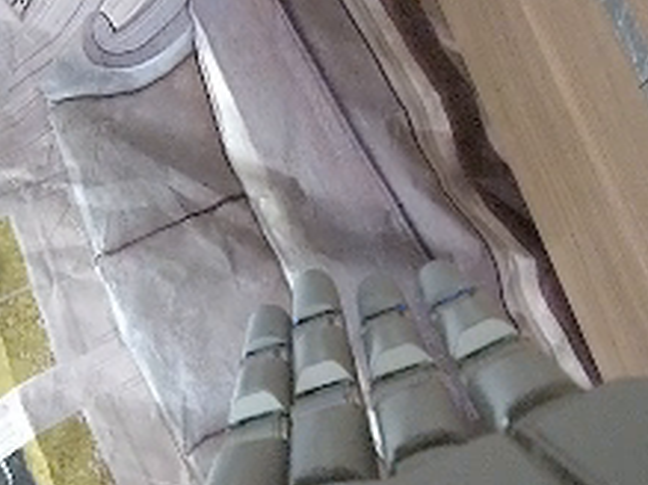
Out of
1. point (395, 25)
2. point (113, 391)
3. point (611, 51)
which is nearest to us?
point (611, 51)

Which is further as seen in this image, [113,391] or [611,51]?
[113,391]

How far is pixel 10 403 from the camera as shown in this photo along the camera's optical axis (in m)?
0.536

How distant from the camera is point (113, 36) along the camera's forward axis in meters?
0.687

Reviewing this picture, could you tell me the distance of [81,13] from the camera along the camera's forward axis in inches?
27.33

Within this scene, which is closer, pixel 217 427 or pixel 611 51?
pixel 611 51

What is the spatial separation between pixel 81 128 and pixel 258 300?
0.829 ft

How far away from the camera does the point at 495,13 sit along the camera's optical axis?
0.509m

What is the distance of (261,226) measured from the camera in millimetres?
595

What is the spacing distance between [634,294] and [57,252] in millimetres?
458

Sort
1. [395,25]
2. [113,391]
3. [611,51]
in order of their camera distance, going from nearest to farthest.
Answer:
[611,51] < [113,391] < [395,25]

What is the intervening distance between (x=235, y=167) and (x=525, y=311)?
0.946ft

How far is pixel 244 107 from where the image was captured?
0.639 m

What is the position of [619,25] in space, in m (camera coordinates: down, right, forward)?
(-0.093, 0.139, 0.345)

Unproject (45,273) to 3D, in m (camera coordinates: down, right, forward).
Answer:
(0.026, -0.250, 0.574)

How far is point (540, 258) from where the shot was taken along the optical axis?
598mm

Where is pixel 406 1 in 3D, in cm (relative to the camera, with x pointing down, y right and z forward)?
(-19.8, 7.2, 64.6)

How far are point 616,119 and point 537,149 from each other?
0.461 ft

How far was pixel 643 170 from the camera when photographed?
1.209ft

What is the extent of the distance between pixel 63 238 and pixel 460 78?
38.1 cm

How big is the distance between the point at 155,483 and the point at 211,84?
349mm

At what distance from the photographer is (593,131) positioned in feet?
1.358
